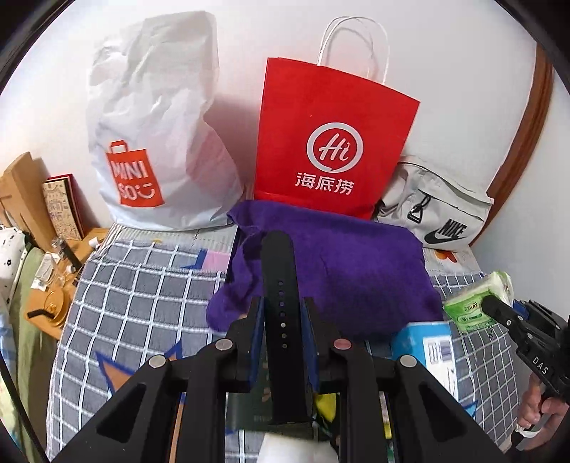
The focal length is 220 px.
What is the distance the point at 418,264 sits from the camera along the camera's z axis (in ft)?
1.143

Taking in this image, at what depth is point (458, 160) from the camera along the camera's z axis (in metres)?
0.402

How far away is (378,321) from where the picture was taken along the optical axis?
0.903 ft

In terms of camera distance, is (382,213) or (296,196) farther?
(382,213)

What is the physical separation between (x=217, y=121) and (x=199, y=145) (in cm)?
17.1

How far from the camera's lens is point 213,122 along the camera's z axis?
1.160ft

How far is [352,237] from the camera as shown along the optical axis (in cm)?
39.4

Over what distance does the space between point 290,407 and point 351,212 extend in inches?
13.75

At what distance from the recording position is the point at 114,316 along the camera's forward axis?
23.0cm

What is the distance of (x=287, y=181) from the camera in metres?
0.344

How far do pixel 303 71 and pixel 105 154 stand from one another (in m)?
0.281

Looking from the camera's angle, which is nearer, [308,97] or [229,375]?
[229,375]

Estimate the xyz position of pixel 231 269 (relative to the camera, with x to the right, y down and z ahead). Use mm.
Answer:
(-66, 29, 284)

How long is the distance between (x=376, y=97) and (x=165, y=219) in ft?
1.166

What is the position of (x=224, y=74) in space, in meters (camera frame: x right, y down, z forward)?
(-0.099, -0.304, 0.288)

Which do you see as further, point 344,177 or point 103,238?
point 103,238

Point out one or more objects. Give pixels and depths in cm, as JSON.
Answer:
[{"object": "checked bedcover", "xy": [143, 302], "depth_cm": 25.5}, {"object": "white Miniso bag", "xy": [153, 142], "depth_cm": 19.4}, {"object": "black watch strap", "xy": [279, 284], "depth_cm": 12.7}, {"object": "purple towel", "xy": [356, 270], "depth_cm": 35.0}, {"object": "red paper bag", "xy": [331, 142], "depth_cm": 28.6}]

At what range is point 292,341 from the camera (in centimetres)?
11.2
